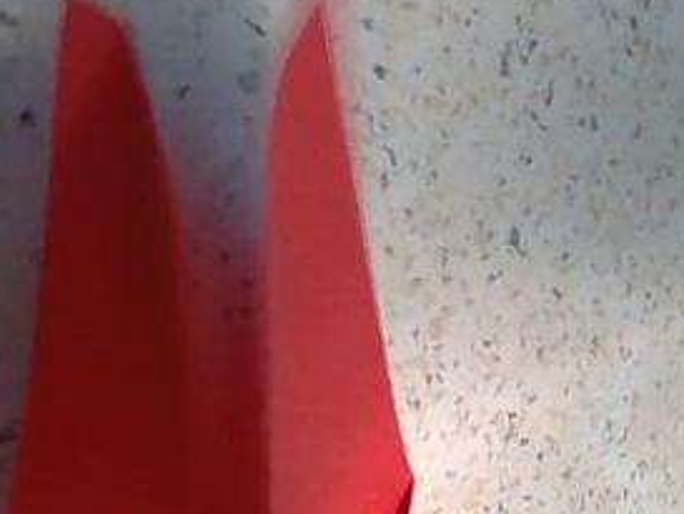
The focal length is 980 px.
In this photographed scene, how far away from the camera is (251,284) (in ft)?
0.457

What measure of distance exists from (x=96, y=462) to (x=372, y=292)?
5.9cm

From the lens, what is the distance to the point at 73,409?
0.374ft

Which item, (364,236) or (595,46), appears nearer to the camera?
(364,236)

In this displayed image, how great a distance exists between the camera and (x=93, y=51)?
0.383ft

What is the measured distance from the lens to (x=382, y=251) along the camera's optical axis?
6.35 inches

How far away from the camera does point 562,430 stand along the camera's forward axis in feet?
0.692

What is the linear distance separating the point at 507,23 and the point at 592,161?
0.041 meters

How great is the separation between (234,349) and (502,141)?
7.3 cm

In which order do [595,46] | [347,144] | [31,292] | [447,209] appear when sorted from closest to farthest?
[31,292], [347,144], [447,209], [595,46]

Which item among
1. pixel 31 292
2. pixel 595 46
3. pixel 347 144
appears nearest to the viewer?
pixel 31 292

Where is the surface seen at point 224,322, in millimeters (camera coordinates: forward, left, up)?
(136, 17, -9)

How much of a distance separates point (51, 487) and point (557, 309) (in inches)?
4.81

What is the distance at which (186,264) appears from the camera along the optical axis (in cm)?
13.0

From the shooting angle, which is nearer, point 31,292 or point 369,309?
point 31,292

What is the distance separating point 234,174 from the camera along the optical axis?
0.136 metres

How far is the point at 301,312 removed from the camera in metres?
0.147

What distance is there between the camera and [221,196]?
13.5 cm

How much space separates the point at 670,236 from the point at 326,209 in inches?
4.69

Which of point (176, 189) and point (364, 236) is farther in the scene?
point (364, 236)

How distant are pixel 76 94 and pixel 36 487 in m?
0.047

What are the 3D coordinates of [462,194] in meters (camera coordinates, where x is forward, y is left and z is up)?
(0.177, -0.020, 0.010)

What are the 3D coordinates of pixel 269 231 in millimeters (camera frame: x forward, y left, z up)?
(141, 11, 3)
